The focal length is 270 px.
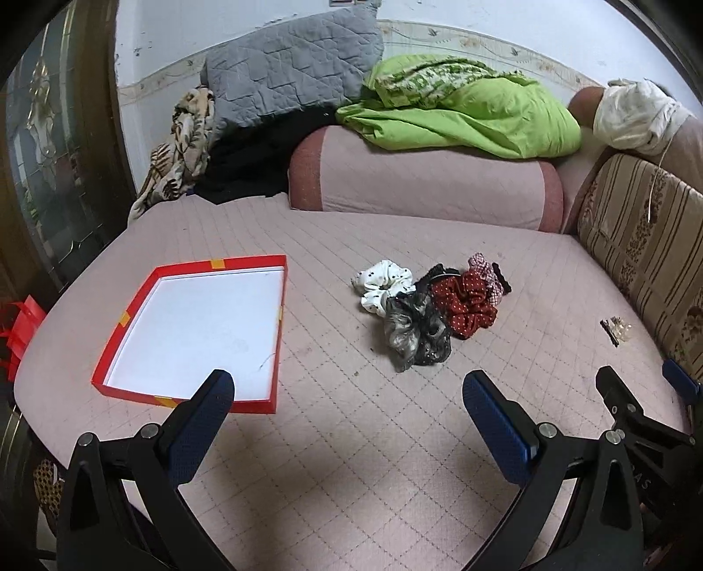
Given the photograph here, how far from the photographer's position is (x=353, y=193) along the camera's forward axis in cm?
64.5

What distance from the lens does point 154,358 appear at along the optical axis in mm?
286

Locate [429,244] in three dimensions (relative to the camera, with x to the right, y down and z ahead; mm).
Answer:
(160, -99, 521)

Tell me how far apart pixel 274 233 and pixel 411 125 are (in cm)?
41.1

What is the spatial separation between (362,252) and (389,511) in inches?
16.34

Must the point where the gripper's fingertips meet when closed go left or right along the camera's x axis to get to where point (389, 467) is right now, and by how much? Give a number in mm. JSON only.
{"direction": "right", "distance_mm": 37}

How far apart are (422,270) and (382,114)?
1.374 ft

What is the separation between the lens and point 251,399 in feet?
0.861

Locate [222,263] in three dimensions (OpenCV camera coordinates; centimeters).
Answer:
(-21.9, -5.3, 42.6)

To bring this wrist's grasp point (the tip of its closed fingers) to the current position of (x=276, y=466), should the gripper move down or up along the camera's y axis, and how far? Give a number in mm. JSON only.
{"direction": "down", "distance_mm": 127}

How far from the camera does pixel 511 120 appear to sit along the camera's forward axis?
1.617 ft

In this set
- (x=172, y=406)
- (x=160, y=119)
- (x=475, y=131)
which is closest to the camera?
(x=172, y=406)

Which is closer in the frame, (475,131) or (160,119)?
(475,131)

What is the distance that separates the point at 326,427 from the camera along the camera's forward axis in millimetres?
245

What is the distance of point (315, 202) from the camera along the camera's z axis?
2.193ft

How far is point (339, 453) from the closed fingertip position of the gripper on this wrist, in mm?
149

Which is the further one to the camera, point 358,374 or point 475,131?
point 475,131

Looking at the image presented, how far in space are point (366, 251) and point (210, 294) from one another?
0.938 feet

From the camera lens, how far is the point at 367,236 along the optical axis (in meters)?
0.543

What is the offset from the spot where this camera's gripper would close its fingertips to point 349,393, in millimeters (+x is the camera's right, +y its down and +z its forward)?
(0, 72, 148)

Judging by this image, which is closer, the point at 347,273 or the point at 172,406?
the point at 172,406

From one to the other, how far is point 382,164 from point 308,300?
0.416 meters

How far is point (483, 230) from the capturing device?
59.0cm

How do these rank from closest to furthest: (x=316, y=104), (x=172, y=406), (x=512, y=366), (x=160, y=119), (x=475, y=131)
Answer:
1. (x=172, y=406)
2. (x=512, y=366)
3. (x=475, y=131)
4. (x=316, y=104)
5. (x=160, y=119)

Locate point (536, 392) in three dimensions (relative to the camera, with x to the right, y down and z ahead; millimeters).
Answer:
(235, 124, 263)

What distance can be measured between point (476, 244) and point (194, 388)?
56.7 centimetres

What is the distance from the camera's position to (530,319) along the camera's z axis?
36.1cm
